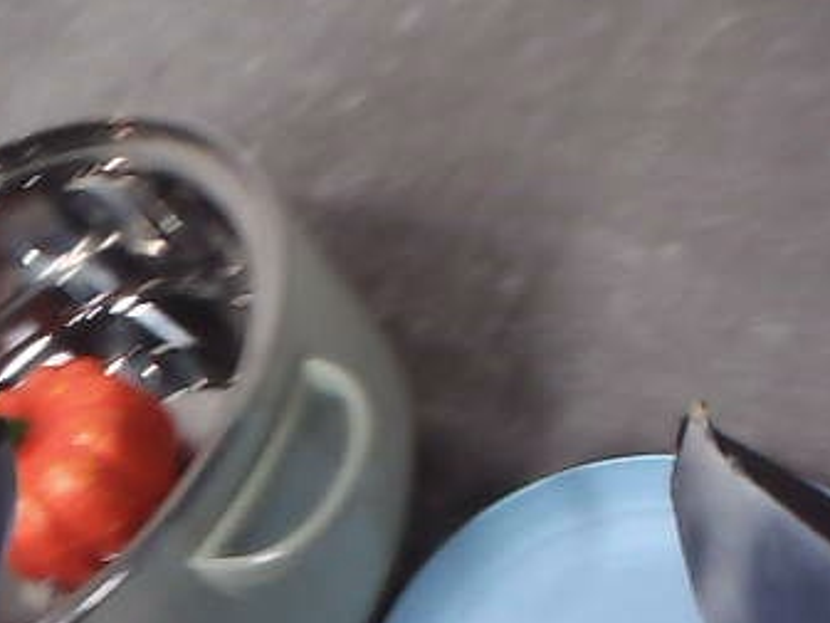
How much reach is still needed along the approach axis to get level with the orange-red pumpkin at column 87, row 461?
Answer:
21.6 centimeters more.
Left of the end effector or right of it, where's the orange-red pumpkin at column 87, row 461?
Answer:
Easy: left.
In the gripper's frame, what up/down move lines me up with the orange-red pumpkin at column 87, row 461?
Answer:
Move 14.1 centimeters down.
